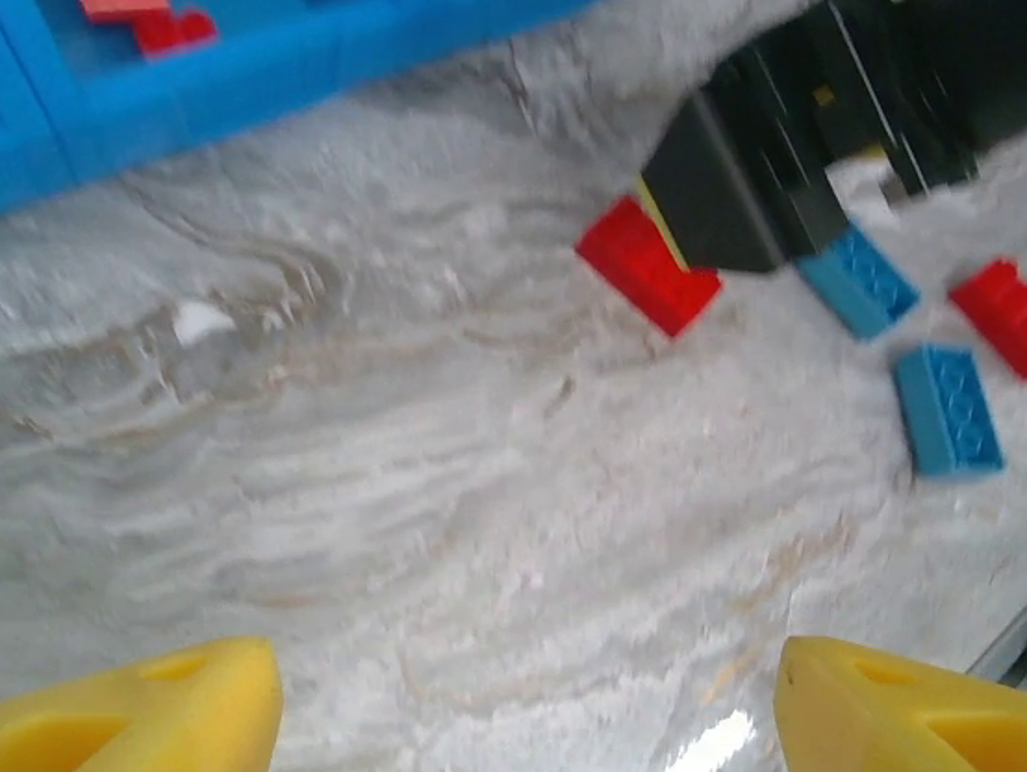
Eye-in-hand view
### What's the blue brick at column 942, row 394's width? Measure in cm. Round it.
4 cm

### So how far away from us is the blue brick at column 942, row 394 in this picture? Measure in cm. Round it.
35 cm

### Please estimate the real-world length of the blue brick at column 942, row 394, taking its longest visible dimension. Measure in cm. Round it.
7 cm

